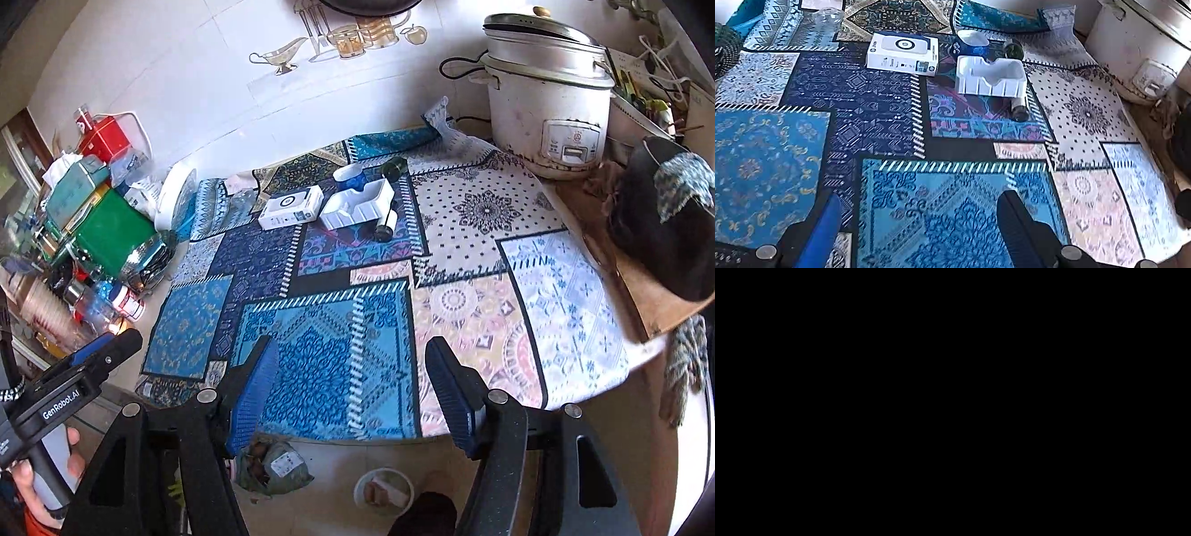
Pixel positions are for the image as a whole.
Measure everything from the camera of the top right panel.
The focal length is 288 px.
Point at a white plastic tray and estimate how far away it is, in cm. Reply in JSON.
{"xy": [990, 77], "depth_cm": 43.4}
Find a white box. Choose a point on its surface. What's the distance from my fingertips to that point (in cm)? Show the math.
Where the fingertips would meet: pixel (919, 198), depth ≈ 13.1 cm
White box: pixel (903, 53), depth ≈ 44.1 cm
Forward = object depth − fingertip depth = 44.1 − 13.1 = 31.0 cm
Right of the fingertips ≈ -2.6 cm
Down from the fingertips ≈ -14.4 cm
Straight-line distance = √(forward² + right² + down²) = √(31.0² + (-2.6)² + (-14.4)²) = 34.3 cm
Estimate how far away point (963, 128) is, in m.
0.395
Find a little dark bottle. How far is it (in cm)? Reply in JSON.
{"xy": [1018, 106], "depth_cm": 40.9}
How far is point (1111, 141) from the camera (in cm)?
42.5
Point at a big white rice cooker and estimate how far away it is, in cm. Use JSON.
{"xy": [1146, 41], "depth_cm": 40.7}
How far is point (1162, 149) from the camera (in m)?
0.413
